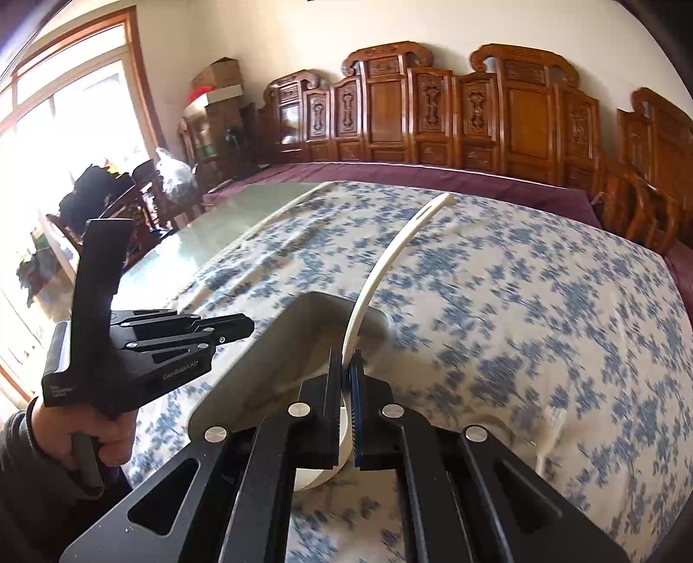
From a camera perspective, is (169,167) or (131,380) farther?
(169,167)

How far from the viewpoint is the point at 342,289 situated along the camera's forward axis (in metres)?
0.38

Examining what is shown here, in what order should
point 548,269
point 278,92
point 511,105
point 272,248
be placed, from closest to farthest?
point 548,269, point 272,248, point 511,105, point 278,92

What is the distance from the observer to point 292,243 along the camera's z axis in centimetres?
49.8

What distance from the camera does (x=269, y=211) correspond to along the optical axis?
0.68 metres

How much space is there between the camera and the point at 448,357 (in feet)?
0.87

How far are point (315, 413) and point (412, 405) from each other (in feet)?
0.61

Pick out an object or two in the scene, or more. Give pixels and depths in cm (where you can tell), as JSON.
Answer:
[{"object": "tray", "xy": [277, 364], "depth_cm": 29.5}, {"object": "white utensil", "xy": [546, 446], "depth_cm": 16.3}, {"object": "bare glass tabletop", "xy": [208, 243]}, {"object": "white plastic ladle", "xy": [390, 260]}]

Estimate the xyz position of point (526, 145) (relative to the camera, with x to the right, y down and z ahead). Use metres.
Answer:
(0.780, -0.634, 0.820)

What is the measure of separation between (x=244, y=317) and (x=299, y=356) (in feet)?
0.34

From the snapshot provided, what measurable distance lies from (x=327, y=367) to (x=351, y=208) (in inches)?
16.08

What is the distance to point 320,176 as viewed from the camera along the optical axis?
1.22 meters

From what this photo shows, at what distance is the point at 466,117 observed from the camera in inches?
36.38

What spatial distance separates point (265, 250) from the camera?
508 millimetres

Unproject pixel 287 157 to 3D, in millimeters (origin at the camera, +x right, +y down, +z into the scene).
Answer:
(-396, -930, 1650)

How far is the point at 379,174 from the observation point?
43.21 inches

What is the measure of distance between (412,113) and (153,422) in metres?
1.45

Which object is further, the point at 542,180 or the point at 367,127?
the point at 367,127
